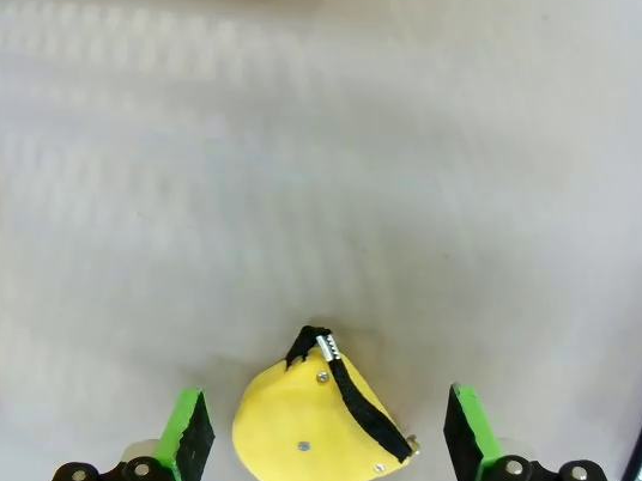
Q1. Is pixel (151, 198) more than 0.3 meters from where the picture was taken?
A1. nope

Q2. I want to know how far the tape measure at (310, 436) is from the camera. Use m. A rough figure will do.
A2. approx. 0.15 meters

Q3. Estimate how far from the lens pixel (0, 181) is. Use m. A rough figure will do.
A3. approx. 0.15 meters

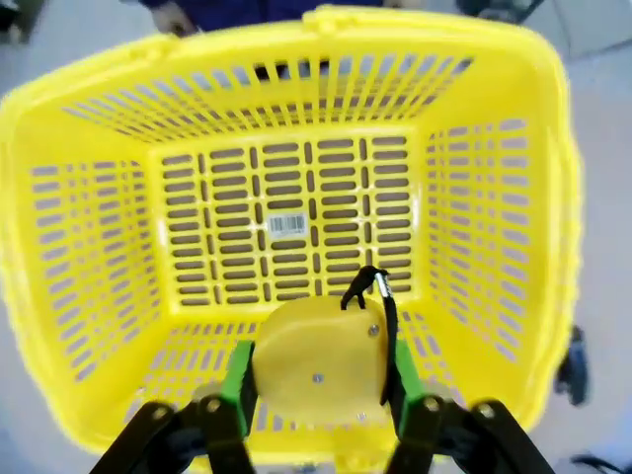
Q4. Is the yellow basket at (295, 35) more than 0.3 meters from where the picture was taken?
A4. nope

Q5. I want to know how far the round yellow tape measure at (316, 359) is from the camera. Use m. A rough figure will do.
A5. approx. 0.12 meters

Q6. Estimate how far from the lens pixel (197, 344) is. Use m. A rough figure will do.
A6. approx. 0.33 meters

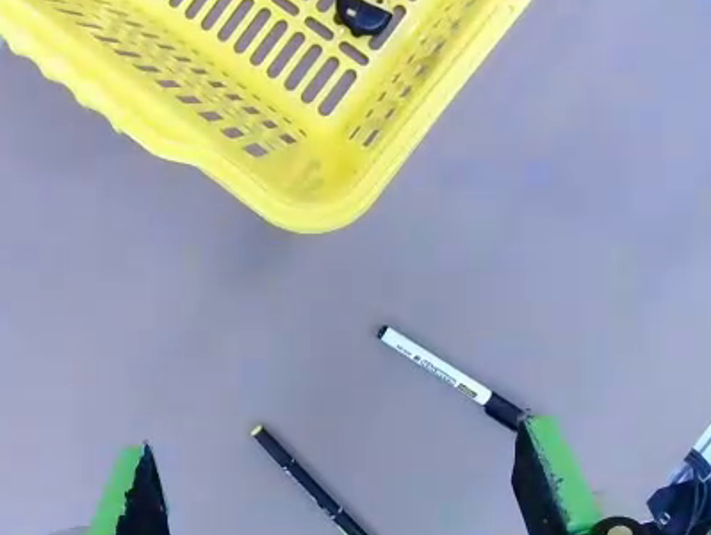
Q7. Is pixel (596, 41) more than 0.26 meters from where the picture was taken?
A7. yep

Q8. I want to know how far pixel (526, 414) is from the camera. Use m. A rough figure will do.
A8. approx. 0.43 meters

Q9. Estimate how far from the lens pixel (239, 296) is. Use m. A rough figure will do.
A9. approx. 0.43 meters

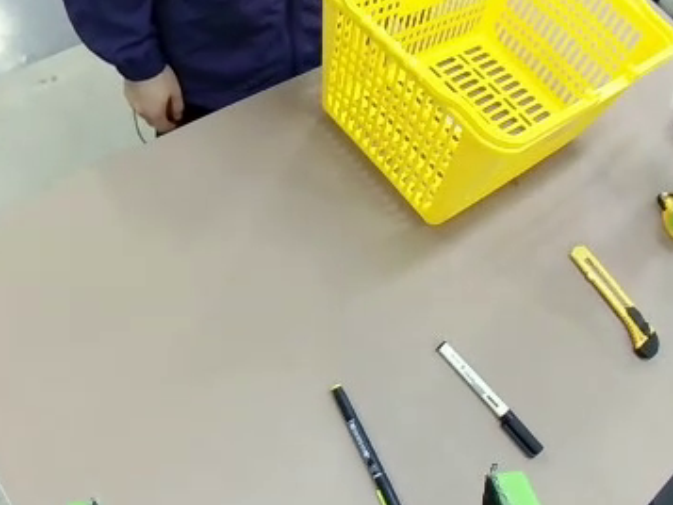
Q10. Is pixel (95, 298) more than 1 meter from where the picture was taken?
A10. nope

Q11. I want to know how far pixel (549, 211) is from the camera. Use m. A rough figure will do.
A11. approx. 0.75 meters

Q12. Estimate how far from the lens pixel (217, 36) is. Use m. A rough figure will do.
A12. approx. 0.83 meters

